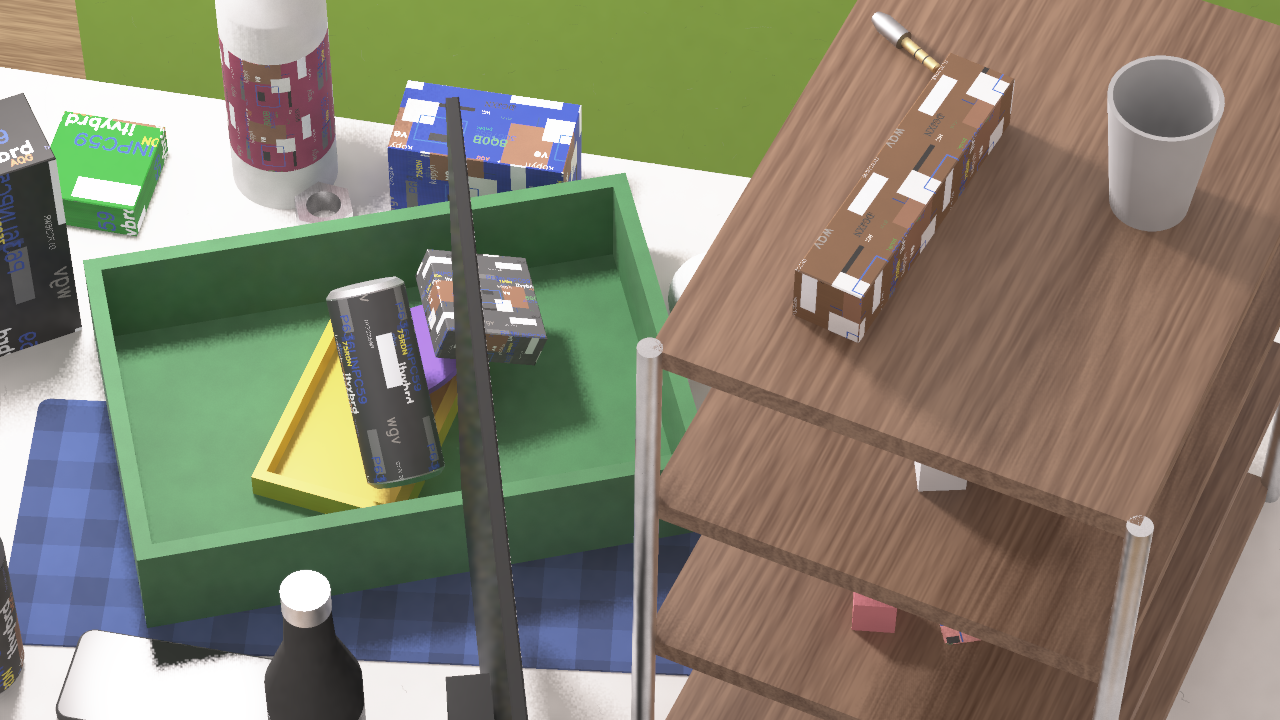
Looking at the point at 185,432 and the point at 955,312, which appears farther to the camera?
the point at 185,432

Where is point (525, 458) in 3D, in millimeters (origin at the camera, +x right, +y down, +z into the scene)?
(-78, 67, 2694)

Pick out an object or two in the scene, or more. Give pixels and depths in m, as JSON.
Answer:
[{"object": "cup", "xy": [1159, 138], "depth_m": 2.189}]

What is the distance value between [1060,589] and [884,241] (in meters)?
0.235

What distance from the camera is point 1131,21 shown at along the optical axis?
236.7cm

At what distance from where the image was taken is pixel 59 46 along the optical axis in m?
4.173

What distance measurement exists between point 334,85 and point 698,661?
2.951 feet

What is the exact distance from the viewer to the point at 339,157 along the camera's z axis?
2.872m

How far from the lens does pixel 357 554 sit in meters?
2.595

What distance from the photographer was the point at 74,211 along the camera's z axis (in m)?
2.814

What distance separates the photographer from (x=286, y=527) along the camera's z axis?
256.5cm

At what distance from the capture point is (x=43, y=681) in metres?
2.580

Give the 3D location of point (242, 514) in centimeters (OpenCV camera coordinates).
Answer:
(-26.7, 10.4, 266.1)

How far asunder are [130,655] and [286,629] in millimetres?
254

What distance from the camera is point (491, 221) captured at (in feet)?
9.034

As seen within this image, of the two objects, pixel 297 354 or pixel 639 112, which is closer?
pixel 297 354

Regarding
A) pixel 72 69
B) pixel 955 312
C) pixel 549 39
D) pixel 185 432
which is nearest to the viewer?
pixel 955 312

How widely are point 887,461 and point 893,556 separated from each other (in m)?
0.069
